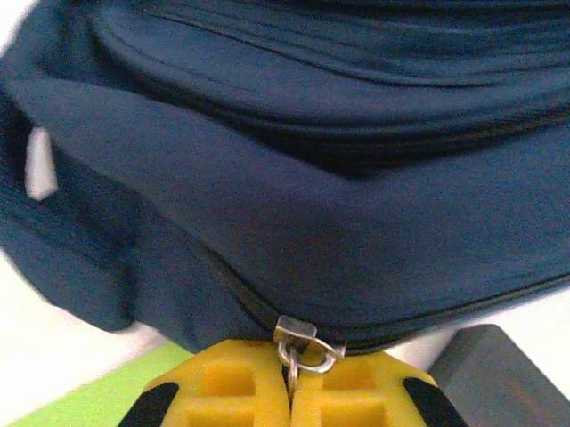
Tell me how far into the scene the point at column 347, row 366 sits, measured from the camera. Round it. around 3 in
Distance of the point at column 459, row 355 from the lens? Round it. around 8 in
In this picture, how far from the camera is the point at column 49, row 405? Round it. around 6 in
The point at column 482, row 325 is how far from the camera? Round it. around 8 in
